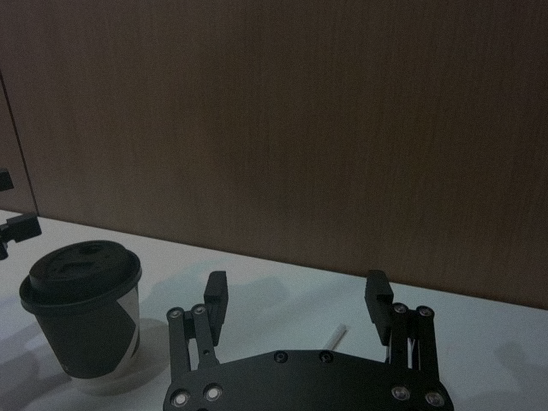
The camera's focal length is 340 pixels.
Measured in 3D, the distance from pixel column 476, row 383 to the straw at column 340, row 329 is 12.8 cm.
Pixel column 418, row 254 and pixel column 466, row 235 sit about 5.9 cm from each other.
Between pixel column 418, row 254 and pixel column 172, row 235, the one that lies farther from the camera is pixel column 172, row 235.
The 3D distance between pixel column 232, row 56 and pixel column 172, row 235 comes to 28.4 cm.
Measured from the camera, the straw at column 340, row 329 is 35.5 cm away.
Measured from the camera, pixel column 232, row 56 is 39.7 cm away.
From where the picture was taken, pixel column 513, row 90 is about 32.0 cm away.
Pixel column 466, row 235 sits 38.6 cm from the camera.
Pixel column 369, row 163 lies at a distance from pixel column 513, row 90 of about 15.3 cm.
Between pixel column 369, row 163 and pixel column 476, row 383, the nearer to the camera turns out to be pixel column 476, row 383.
